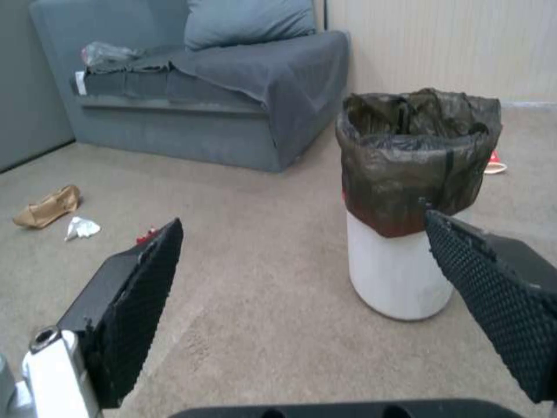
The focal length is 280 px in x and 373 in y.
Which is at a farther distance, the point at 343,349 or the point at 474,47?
the point at 474,47

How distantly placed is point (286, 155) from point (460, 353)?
0.727 m

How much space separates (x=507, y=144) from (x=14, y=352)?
4.913 feet

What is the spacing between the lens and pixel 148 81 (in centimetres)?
115.8

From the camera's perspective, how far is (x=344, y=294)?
22.72 inches

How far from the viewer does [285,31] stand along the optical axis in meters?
1.407

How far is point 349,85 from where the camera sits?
1616mm

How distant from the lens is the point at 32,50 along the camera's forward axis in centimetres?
150.7

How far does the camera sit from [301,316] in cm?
54.6

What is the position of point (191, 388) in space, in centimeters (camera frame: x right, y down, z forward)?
(-14.2, 21.2, 46.1)

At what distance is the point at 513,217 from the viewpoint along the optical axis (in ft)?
2.314

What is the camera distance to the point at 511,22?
120.4cm

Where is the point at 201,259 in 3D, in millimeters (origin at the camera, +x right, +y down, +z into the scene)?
(-195, 85, 718)

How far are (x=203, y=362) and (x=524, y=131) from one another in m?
1.327

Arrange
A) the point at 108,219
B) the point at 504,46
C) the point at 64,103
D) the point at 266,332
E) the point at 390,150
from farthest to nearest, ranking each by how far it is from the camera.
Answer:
the point at 64,103 > the point at 504,46 > the point at 108,219 > the point at 266,332 > the point at 390,150

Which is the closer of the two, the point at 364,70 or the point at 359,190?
the point at 359,190

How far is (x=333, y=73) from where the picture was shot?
4.231ft

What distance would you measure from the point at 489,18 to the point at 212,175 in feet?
4.282

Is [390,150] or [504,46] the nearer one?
[390,150]

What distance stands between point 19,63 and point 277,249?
1695 millimetres

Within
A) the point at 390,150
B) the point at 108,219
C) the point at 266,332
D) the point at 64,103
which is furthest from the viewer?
the point at 64,103

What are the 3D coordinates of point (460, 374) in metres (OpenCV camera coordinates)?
(0.277, 0.181, 0.428)

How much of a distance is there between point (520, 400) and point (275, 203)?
0.649 metres
